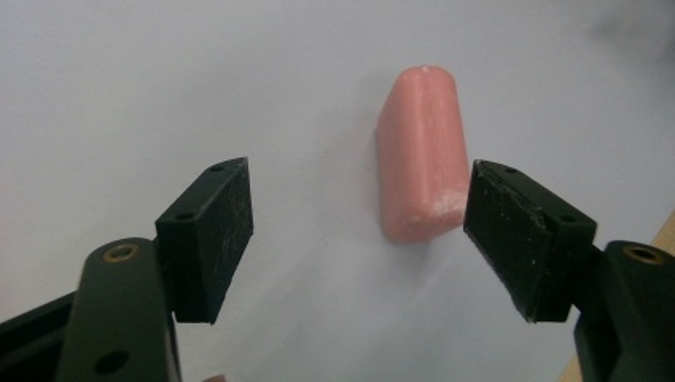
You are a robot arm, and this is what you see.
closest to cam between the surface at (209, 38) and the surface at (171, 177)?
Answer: Closer: the surface at (171, 177)
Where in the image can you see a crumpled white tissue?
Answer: I can't tell, because I don't see any crumpled white tissue.
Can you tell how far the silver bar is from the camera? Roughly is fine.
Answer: This photo doesn't show any silver bar.
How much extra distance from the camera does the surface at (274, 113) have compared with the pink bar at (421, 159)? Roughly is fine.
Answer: Approximately 6 cm.
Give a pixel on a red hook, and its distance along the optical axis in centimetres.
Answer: I can't tell, because I don't see any red hook.
